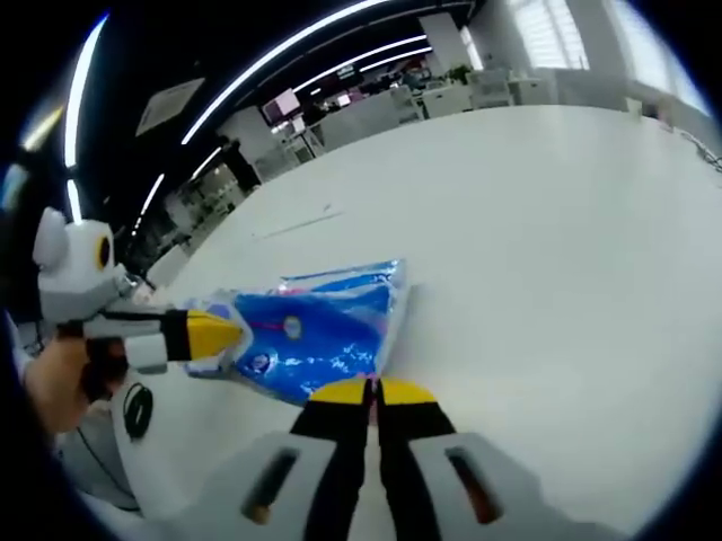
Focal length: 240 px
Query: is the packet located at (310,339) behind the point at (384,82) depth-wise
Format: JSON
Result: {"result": false}
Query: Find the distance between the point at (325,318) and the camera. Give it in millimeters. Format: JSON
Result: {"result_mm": 153}
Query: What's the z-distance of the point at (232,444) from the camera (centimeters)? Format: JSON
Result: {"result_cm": 13}
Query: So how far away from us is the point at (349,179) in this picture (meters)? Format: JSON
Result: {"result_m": 0.46}
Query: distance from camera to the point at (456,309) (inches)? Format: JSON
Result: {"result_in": 6}
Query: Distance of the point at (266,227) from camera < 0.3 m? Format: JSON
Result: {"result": false}
